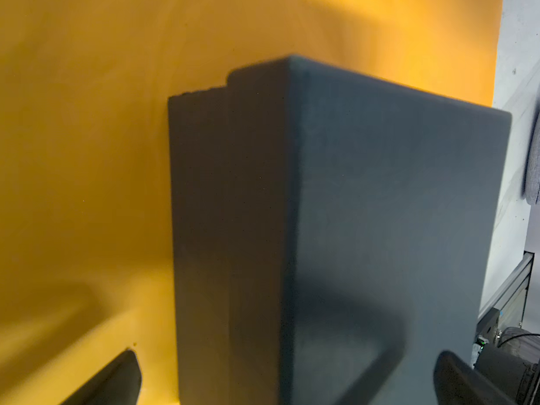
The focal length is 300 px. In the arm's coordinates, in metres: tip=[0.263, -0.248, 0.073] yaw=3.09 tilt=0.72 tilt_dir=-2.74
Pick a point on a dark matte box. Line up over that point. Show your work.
Dark matte box: at (337, 173)
Where the gripper would land: (288, 372)
Error right in the picture ≈ -0.003 m
Error up in the picture ≈ 0.061 m
Picture right, in the arm's axes = (cos(yaw), sin(yaw)) = (cos(3.09), sin(3.09)) = (-0.999, 0.052)
Picture up, in the arm's axes = (-sin(yaw), cos(yaw)) = (-0.052, -0.999)
Move = error right × picture right + error up × picture up = -0.003 × (-0.999, 0.052) + 0.061 × (-0.052, -0.999) = (0.000, -0.061) m
New position = tip + move = (0.263, -0.248) + (0.000, -0.061) = (0.263, -0.309) m
Length of the move = √(0.000² + (-0.061)²) = 0.061 m
Already lined up (within 0.02 m)? 0.061 ≥ 0.02, so no
